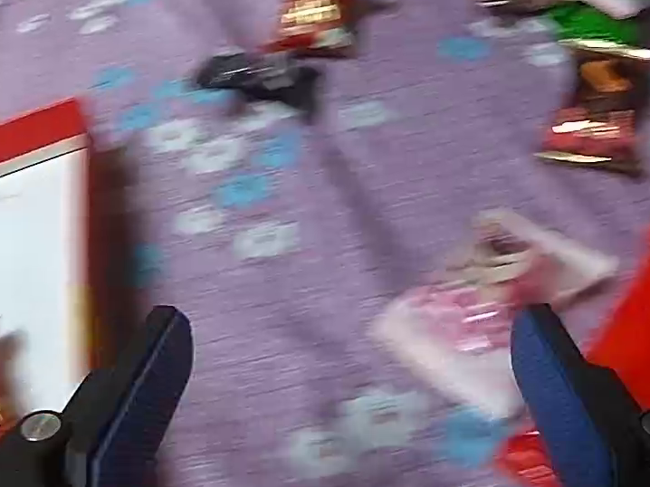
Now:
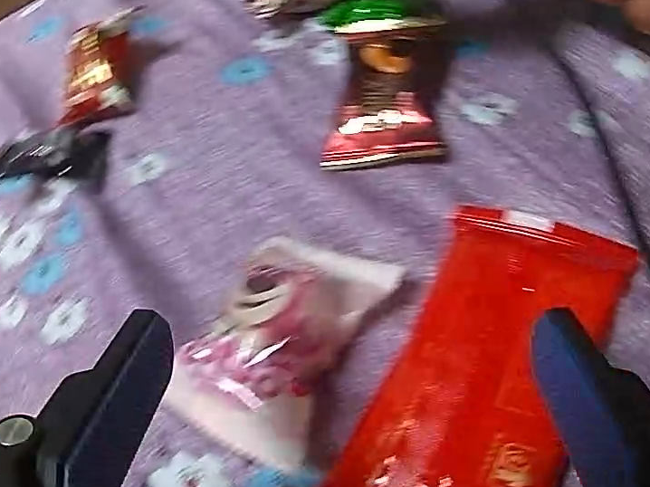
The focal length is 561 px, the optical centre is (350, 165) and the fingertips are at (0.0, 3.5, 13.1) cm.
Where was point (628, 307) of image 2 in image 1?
out of view
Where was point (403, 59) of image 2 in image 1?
[619, 80]
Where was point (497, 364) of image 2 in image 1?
out of view
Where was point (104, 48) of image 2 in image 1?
out of view
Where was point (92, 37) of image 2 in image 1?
out of view
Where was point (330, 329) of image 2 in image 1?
[549, 300]
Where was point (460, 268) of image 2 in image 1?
out of view
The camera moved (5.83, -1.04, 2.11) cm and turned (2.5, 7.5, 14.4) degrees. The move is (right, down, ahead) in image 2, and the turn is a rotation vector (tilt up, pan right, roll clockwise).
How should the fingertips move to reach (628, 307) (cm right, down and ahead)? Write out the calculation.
In image 1: out of view, so can't triangulate
Depth by eye ≈ 15.2 cm
Right of the camera ≈ 8.5 cm
Down from the camera ≈ 4.3 cm
Offset = (right, down, depth) − fingertips = (8.5, 4.3, 15.2) − (0.0, 3.5, 13.1) = (8.5, 0.8, 2.1) cm
Would the fingertips close on that exact spot? no
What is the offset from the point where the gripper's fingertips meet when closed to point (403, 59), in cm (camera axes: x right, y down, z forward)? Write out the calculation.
In image 1: (619, 80)
Lens distortion: too large to triangulate
Depth by eye ≈ 23.3 cm
Right of the camera = (x − centre x) × depth ÷ focal length = (403 − 350) × 23.3 ÷ 561 = 2.2 cm
Down from the camera = (y − centre y) × depth ÷ focal length = (59 − 165) × 23.3 ÷ 561 = -4.4 cm
Offset = (right, down, depth) − fingertips = (2.2, -4.4, 23.3) − (0.0, 3.5, 13.1) = (2.2, -7.9, 10.2) cm
Would the fingertips close on that exact spot? no
